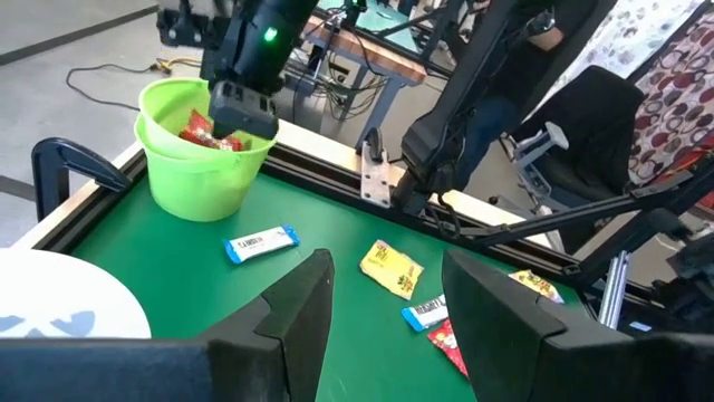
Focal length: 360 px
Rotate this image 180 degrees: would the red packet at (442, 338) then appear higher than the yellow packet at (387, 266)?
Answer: yes
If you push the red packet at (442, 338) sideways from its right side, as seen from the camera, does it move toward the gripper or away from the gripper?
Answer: toward the gripper
